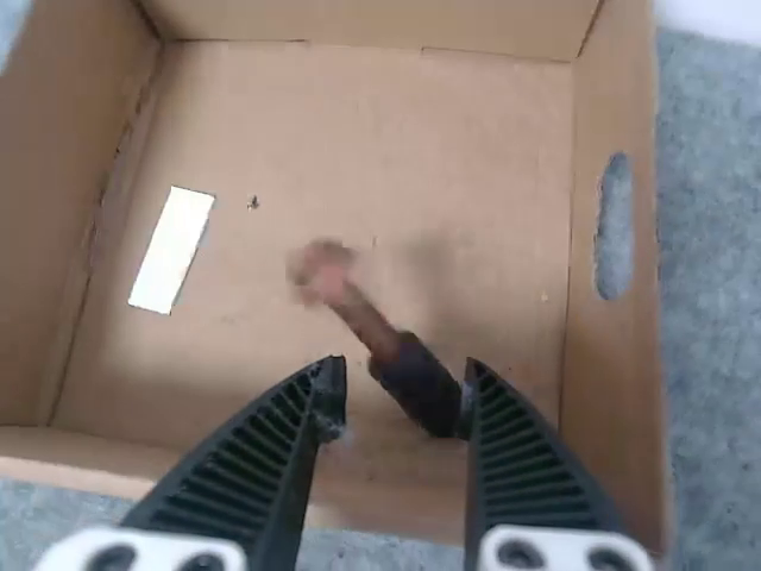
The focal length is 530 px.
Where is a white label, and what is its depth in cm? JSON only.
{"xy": [173, 249], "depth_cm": 20.9}
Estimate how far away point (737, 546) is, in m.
0.174
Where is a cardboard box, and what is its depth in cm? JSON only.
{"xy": [612, 358], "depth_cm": 15.0}
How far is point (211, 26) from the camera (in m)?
0.228
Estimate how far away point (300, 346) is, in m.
0.197
